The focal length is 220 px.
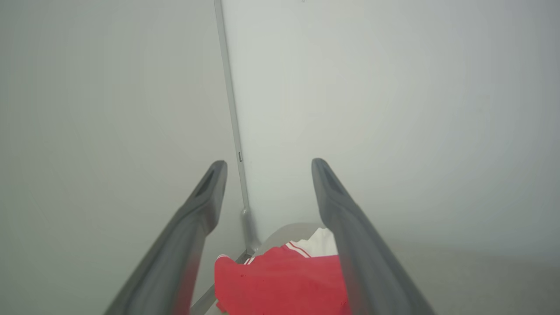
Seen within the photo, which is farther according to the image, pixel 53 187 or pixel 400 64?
pixel 400 64

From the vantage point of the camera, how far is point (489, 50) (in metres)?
0.42

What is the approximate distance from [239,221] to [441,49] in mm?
795

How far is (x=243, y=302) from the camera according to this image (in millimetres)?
281

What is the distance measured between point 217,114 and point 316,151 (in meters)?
0.34

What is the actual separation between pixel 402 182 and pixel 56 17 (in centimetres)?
81.7

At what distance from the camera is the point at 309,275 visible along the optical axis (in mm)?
274

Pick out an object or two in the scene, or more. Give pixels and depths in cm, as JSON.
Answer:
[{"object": "grey vertical strip", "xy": [232, 109], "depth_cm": 74.5}, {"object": "garment", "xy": [280, 284], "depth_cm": 27.7}]

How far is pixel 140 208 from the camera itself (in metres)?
0.49

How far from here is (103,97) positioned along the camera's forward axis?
41.8 cm

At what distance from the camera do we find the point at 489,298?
0.28 m

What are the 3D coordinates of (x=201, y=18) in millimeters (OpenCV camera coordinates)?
(-223, -385, 612)

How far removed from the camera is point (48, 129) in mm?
349

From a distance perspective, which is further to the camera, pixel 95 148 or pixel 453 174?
pixel 453 174

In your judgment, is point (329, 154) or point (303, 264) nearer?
point (303, 264)

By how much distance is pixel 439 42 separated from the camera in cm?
45.7

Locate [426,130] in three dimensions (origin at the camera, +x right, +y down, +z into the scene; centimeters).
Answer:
(36.1, -5.0, 51.0)

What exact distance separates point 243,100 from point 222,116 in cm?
9.4
